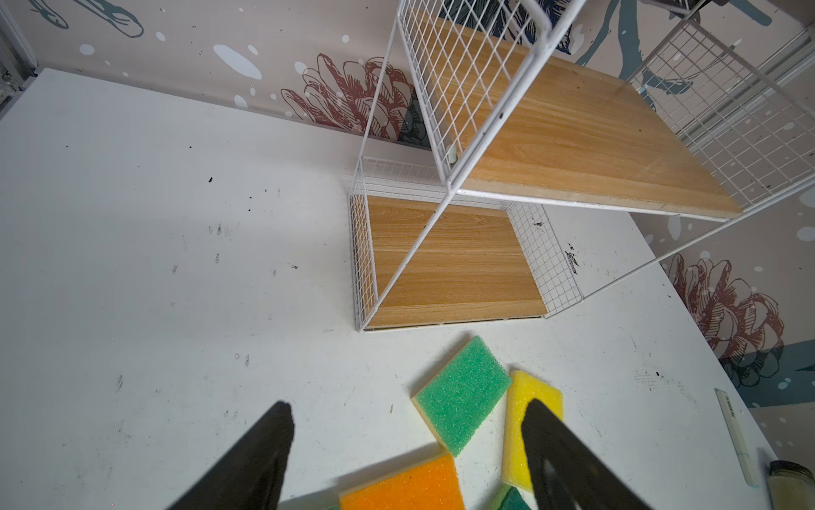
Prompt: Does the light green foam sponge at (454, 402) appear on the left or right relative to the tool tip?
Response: Right, I think.

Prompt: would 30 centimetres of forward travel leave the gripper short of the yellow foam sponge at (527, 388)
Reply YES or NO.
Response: NO

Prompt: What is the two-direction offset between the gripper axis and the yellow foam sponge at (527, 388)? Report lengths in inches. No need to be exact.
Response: In the gripper's own frame, pointing the fingers straight at the yellow foam sponge at (527, 388) calls for a shift of 6 inches right and 9 inches down.

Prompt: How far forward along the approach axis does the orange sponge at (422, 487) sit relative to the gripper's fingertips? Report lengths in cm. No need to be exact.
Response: 9 centimetres more.

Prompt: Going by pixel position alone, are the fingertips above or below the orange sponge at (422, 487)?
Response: The fingertips appear above the orange sponge at (422, 487) in the shot.

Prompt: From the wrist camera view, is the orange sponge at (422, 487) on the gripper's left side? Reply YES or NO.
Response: NO

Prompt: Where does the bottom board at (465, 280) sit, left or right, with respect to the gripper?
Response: Pretty sure it's right.

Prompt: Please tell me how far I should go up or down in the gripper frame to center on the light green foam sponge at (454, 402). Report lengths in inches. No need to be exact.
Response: The gripper's vertical error to the light green foam sponge at (454, 402), expressed in its own frame, is 8 inches down.

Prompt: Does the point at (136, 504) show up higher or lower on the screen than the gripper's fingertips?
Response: The point at (136, 504) is lower in the image.

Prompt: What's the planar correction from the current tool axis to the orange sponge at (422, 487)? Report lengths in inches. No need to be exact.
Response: The sideways and vertical offset from the gripper's axis to the orange sponge at (422, 487) is 1 inch right and 9 inches down.

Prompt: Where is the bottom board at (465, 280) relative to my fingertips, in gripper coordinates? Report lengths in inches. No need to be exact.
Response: Measured from the fingertips in the tool frame, the bottom board at (465, 280) lies 4 inches right, 6 inches down and 12 inches forward.

